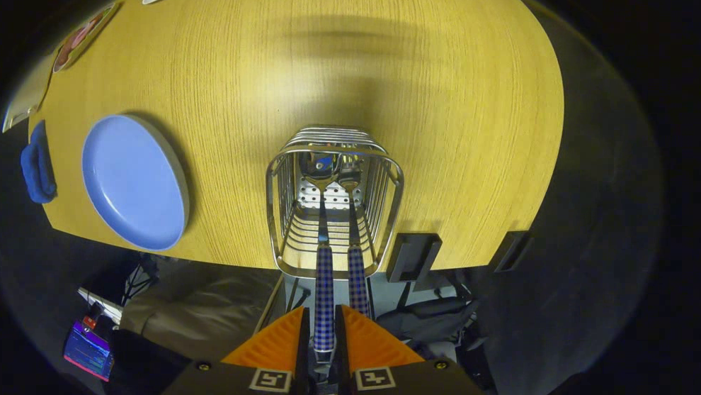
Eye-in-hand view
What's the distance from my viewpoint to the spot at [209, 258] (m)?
Close to 0.279 meters.
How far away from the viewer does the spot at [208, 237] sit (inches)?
10.3 inches.
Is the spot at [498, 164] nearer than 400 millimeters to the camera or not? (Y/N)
Y
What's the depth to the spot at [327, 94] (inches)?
About 7.5 inches.
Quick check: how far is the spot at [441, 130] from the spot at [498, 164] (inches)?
Best guess: 3.4 inches.
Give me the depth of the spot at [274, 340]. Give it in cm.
8.5 centimeters.
